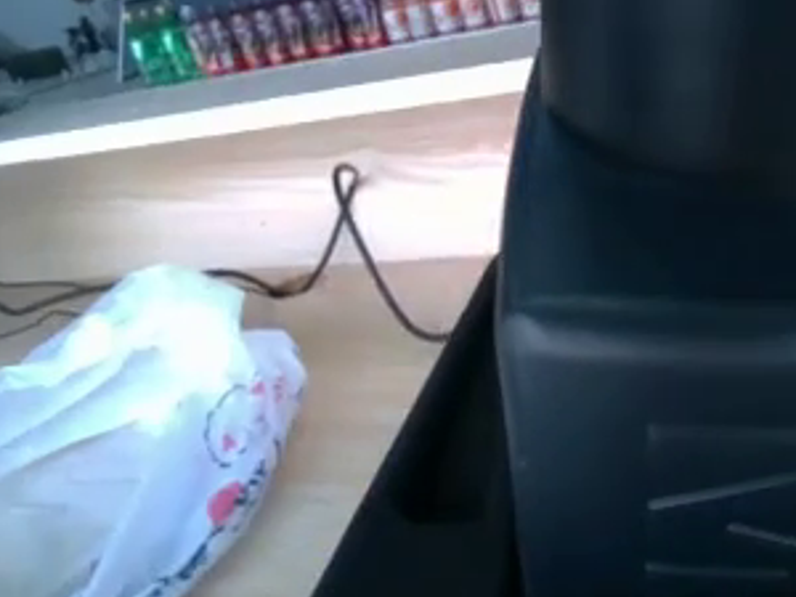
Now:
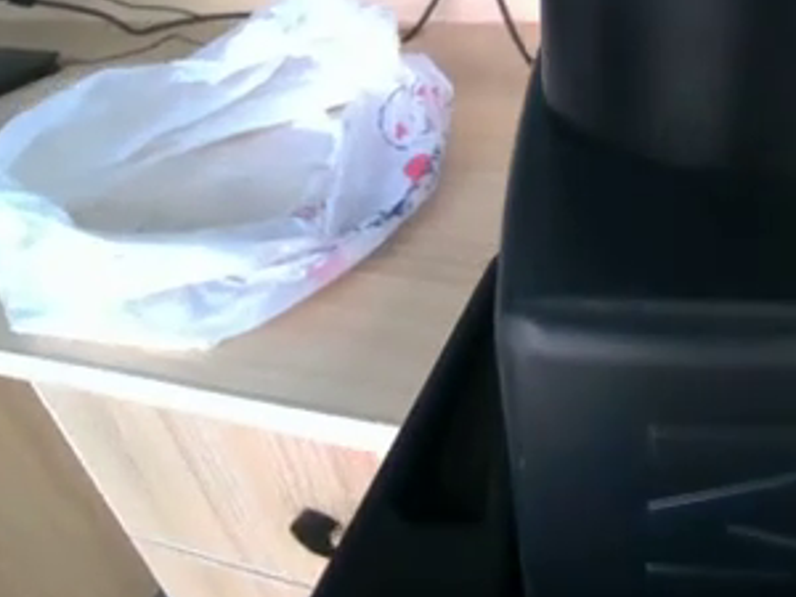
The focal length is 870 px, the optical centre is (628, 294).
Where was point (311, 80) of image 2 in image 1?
[162, 371]
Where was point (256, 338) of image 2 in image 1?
out of view
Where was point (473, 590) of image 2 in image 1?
on the gripper
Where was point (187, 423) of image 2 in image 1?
out of view
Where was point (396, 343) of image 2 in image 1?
out of view
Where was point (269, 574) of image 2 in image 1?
out of view
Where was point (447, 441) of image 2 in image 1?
on the gripper
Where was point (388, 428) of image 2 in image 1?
out of view
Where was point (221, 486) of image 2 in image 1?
out of view
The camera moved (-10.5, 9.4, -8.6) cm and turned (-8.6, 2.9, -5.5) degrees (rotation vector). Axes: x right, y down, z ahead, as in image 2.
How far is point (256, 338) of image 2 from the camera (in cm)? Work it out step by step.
Same point in image 1: out of view, so can't triangulate
Depth by eye ≈ 44.3 cm
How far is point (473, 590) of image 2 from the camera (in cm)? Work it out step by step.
Same point in image 1: it moves with the camera, so can't triangulate
Depth by eye ≈ 7.2 cm
